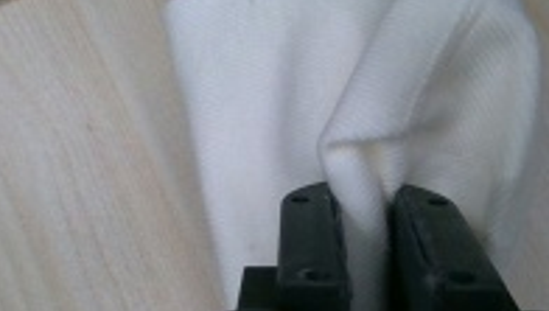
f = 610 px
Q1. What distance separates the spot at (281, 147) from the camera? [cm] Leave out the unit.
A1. 10.9

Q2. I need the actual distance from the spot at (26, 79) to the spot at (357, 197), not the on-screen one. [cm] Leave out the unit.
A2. 11.7

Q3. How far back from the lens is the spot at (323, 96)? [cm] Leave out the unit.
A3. 10.5

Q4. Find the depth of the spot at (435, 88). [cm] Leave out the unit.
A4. 9.9

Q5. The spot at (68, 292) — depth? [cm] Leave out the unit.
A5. 16.2

